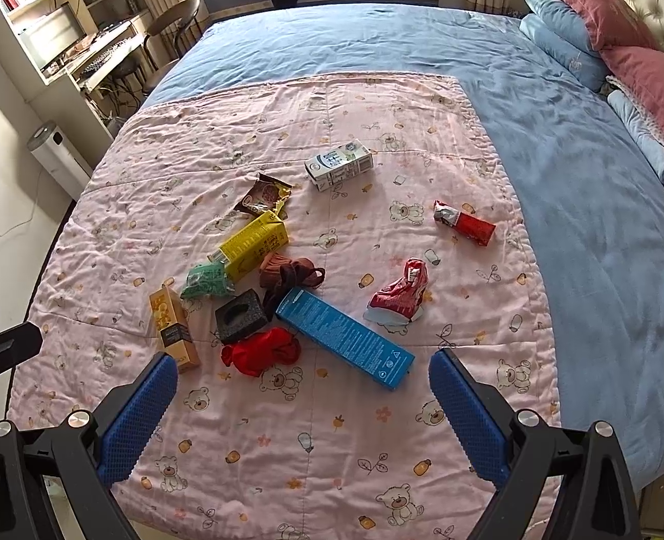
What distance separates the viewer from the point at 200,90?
2.614ft

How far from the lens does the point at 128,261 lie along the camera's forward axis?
50.1cm

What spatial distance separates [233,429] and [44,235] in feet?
5.428

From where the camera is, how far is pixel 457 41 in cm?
88.8

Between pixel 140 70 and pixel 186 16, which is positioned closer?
pixel 186 16

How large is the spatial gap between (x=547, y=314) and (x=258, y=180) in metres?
0.522

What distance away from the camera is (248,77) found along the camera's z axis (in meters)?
0.798

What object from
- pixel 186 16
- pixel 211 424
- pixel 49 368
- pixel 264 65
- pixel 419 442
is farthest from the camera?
pixel 186 16

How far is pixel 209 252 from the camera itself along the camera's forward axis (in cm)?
49.5

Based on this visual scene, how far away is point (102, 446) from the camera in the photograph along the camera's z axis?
5.9cm

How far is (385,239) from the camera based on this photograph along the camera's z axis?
47.3 centimetres

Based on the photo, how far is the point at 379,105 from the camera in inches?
25.34

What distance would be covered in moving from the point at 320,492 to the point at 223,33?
5.368 feet

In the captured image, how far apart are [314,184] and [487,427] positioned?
52.0 centimetres

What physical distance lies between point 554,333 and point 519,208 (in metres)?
0.223

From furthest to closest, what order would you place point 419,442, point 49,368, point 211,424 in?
1. point 49,368
2. point 211,424
3. point 419,442

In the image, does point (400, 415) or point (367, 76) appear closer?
point (400, 415)

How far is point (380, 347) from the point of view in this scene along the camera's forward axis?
353 mm

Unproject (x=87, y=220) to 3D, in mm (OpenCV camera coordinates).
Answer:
(-576, -117, 573)

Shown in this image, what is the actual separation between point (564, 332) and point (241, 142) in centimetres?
71.4

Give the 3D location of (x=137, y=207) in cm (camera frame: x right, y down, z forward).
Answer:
(-41.3, -13.4, 56.9)

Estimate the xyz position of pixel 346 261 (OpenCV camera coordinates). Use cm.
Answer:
(2.2, -1.2, 46.3)

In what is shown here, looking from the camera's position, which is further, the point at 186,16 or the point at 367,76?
the point at 186,16
